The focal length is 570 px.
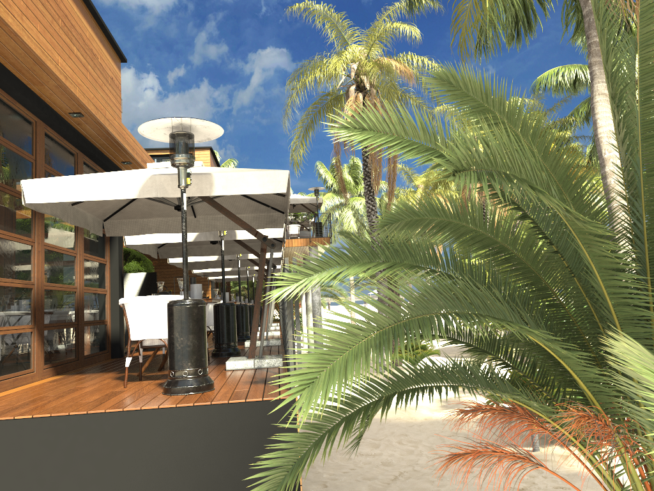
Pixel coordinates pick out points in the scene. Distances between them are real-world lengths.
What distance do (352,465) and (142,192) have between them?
573 cm

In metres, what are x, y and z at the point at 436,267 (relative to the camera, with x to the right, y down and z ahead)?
(0.79, 0.24, 4.09)

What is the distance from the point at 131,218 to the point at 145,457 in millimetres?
4183

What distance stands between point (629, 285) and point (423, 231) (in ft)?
7.30

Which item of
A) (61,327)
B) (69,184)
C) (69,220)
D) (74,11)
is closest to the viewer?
(69,184)

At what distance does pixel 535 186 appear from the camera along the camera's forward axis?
2503 mm

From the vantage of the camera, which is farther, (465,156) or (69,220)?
(69,220)

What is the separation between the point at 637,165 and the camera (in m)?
3.55

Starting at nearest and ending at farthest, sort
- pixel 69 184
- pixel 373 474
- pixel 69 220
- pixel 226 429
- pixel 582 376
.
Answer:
1. pixel 582 376
2. pixel 226 429
3. pixel 69 184
4. pixel 69 220
5. pixel 373 474

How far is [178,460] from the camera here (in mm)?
3829

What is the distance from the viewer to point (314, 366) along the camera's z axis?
263cm

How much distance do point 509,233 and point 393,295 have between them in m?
1.99

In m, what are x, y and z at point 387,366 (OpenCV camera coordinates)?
(0.27, 0.60, 2.57)

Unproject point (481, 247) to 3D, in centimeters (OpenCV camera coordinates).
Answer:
(127, 10, 467)

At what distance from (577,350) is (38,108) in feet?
18.6

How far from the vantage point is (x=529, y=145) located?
14.3 feet

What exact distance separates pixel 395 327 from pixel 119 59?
8200mm

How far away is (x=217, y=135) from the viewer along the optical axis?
16.3 ft

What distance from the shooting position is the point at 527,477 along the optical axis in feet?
24.3

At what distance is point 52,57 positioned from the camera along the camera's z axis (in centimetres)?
543

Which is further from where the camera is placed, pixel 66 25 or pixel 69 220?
pixel 66 25

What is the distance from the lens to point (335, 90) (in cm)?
2253
